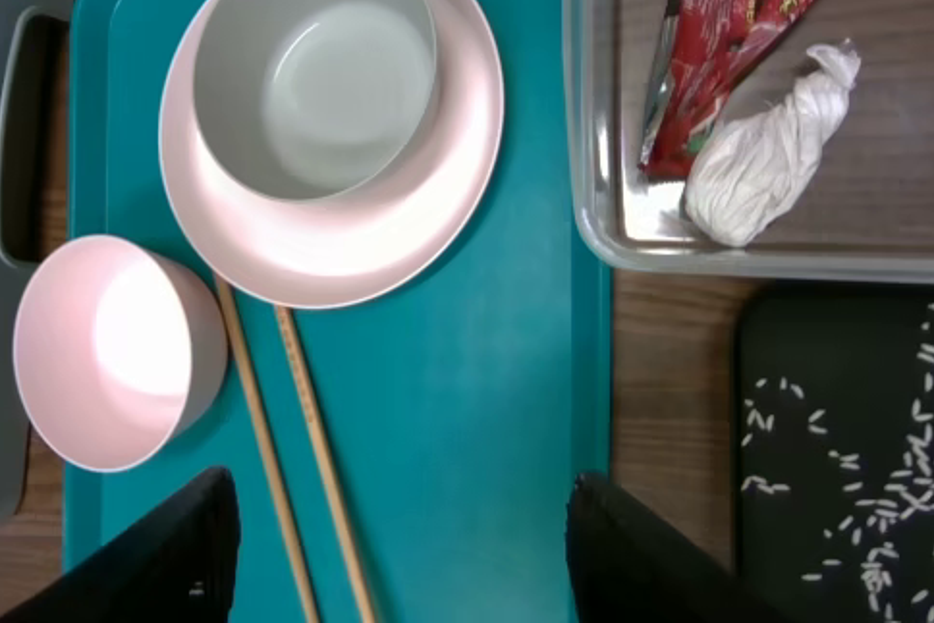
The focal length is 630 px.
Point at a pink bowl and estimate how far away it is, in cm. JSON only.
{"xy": [120, 326], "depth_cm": 36.3}
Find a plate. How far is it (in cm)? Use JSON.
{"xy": [317, 255], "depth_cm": 32.1}
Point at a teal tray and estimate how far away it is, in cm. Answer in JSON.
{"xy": [464, 365], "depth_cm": 30.0}
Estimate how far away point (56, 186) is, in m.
0.390
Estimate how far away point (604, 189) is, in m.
0.276
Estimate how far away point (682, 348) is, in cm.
27.1
